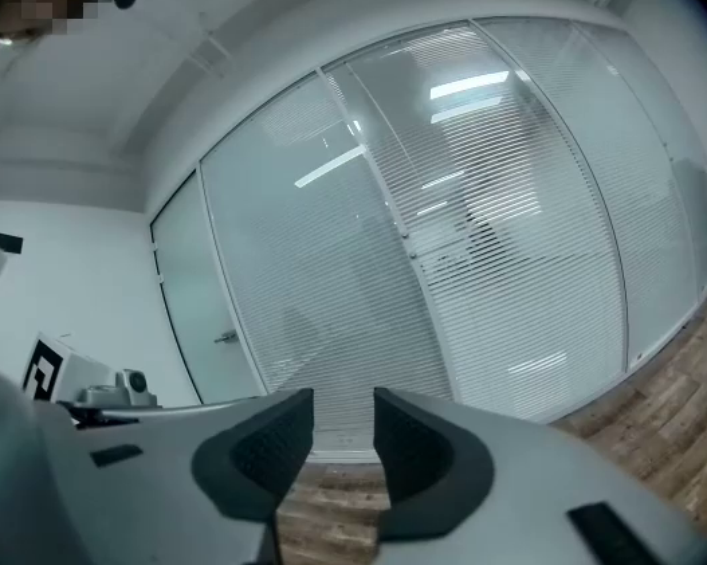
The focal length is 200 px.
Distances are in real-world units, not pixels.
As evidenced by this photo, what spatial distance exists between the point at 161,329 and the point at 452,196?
235.8 cm

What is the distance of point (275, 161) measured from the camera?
3.467 ft

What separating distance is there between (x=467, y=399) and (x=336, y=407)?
0.699 m

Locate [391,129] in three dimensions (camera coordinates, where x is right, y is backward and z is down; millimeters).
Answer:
(198, -889, -767)

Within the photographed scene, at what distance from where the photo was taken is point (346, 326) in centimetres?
99.7

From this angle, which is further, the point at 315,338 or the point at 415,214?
the point at 315,338

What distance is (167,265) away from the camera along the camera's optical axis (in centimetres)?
140.4

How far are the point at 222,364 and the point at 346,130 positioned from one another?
1734mm

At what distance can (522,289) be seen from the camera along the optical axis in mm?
771

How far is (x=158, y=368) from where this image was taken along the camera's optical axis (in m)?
1.213

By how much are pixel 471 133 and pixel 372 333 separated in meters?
1.088

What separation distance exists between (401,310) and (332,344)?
0.396 metres

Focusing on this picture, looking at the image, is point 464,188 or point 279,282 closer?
point 464,188

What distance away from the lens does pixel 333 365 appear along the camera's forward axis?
101.9 cm

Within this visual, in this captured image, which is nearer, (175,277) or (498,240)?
(498,240)

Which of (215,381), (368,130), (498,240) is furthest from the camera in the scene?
(215,381)

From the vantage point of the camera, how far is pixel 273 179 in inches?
41.86

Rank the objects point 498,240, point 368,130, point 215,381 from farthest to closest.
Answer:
point 215,381 → point 368,130 → point 498,240

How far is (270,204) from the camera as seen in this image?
1.072 meters

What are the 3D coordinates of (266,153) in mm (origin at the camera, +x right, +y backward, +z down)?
(-520, -1070, -801)

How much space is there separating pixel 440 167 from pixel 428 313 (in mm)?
677

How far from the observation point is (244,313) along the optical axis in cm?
115.0

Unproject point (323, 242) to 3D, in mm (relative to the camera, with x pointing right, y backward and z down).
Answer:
(-148, -1009, -205)
